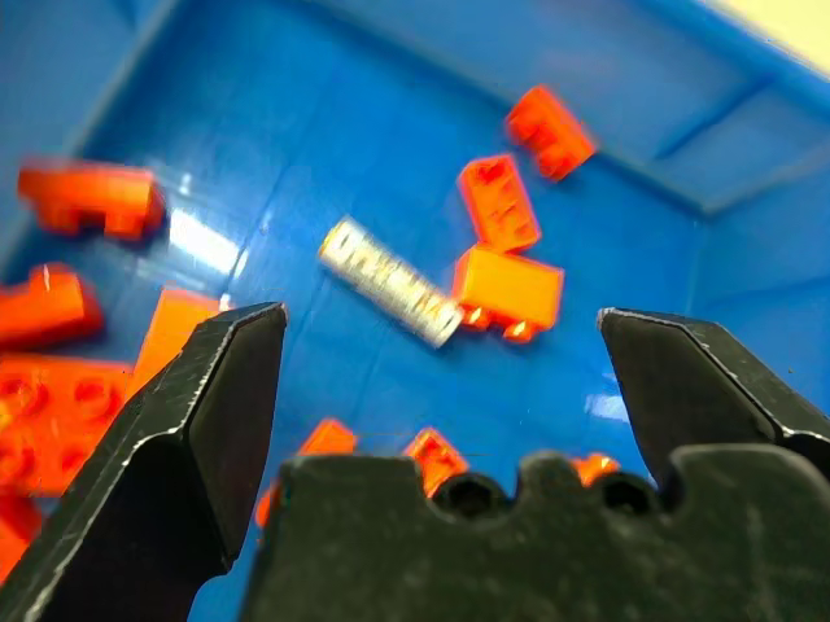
How wide is the battery from the gripper's point of view, in cm? Just the number.
Answer: 1.6
Work out how far the battery is from the camera's viewpoint. Give it in cm. Just the number.
Answer: 15.9
How long is the battery please, in cm? Just the number.
Answer: 5.0
